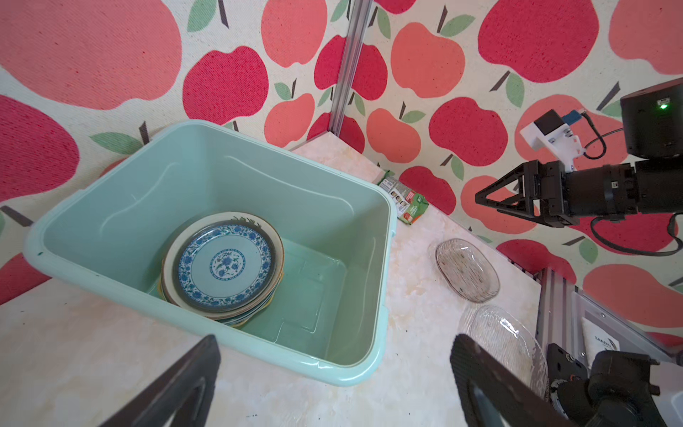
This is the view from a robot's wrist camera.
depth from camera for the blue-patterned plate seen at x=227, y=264 About 39.4 cm from the camera.
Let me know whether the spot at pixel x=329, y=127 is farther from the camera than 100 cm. No
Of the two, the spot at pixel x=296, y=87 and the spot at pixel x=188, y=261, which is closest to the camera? That's the spot at pixel x=188, y=261.
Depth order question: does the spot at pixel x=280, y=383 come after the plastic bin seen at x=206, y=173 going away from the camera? No
